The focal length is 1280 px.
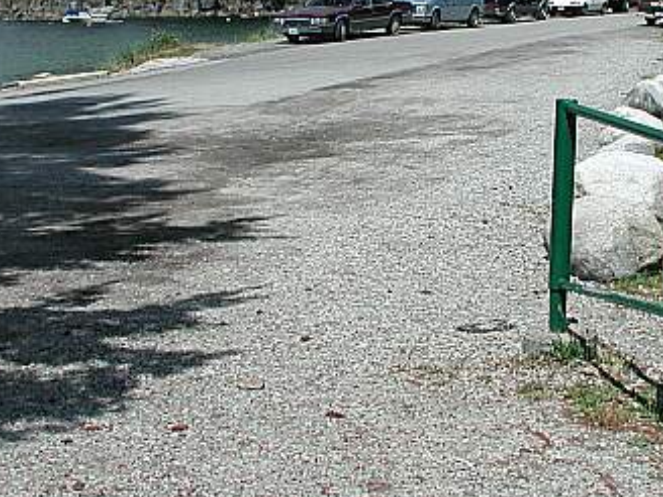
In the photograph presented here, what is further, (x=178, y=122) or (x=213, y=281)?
(x=178, y=122)

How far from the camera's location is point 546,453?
5.15 metres

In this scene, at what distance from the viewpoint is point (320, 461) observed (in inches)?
201

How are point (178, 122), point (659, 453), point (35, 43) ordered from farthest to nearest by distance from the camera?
point (35, 43) > point (178, 122) > point (659, 453)

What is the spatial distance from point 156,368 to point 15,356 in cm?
76

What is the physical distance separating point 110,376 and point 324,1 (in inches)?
1354

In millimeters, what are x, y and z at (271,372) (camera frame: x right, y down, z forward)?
(-283, 594, 6197)

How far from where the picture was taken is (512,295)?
297 inches

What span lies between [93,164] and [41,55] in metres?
47.6

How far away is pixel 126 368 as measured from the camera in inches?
247

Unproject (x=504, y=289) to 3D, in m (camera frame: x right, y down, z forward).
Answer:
(1.04, 0.25, 7.68)

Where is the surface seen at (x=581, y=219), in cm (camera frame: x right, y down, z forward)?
(153, -18, 777)

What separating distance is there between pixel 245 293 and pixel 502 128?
8.22 metres

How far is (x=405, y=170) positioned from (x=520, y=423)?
7141mm

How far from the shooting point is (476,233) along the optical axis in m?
9.28

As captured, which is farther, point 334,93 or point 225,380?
point 334,93

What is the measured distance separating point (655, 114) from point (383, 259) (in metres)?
6.16

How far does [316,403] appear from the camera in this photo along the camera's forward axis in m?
5.76

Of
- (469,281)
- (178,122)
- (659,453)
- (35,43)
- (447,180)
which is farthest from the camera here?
(35,43)

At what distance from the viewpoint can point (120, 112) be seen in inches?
733

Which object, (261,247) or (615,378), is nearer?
(615,378)

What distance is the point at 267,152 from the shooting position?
14097 millimetres

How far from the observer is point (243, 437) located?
536 cm
